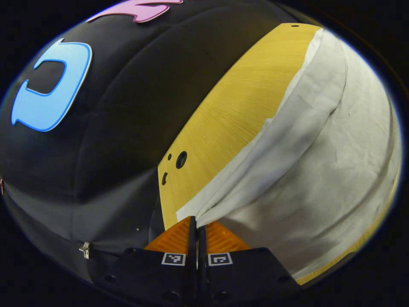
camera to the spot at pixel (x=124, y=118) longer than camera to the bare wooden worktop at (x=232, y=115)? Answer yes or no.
yes
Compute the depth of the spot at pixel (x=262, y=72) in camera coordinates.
0.247 m
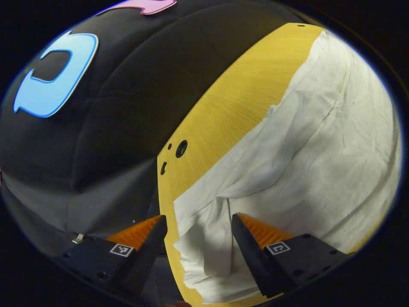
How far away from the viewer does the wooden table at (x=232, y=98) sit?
0.284 m
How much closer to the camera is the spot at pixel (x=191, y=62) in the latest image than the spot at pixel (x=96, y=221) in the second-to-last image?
0.059 m
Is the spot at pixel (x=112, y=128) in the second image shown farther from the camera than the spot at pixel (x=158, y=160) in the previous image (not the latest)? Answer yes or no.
no
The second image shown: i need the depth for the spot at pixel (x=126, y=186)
0.467 m
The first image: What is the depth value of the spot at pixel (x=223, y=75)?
0.388 m
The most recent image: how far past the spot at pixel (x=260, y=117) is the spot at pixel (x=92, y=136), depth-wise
0.107 m
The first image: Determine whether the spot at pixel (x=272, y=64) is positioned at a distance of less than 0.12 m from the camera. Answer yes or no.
no
